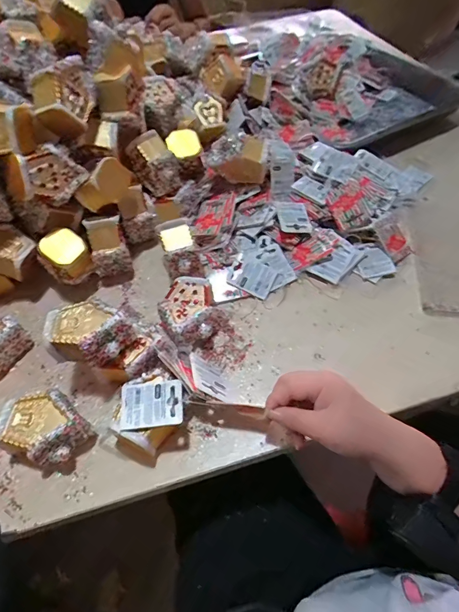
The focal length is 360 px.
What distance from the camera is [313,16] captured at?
996 millimetres

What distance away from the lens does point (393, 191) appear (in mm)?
537

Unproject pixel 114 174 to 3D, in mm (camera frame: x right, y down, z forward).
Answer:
(-149, -171, 473)

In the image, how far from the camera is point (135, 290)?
0.501 m

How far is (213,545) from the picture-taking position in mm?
421

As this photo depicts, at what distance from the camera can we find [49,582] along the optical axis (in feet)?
2.609

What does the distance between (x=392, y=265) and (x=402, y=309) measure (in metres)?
0.063

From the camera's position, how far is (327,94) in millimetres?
702

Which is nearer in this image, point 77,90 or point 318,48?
point 77,90

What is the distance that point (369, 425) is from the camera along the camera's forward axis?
32.6cm

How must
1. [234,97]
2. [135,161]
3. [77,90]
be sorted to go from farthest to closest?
[234,97] → [135,161] → [77,90]

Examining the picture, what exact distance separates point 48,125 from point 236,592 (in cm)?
57.3

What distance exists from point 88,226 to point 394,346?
1.332 feet

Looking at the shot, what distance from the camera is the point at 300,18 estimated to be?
1.036 meters

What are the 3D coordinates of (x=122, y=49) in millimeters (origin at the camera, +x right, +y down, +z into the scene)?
(-143, -342, 485)

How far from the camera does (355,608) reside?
273 mm

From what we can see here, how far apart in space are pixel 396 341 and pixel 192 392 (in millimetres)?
247

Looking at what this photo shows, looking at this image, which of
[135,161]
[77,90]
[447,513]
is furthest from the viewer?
[135,161]

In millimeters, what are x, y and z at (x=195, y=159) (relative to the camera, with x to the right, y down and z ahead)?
(-52, -227, 564)

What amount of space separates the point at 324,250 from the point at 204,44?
441mm

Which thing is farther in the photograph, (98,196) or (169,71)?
(169,71)

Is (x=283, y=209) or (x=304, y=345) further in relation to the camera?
(x=283, y=209)

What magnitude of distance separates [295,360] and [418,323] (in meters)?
0.158
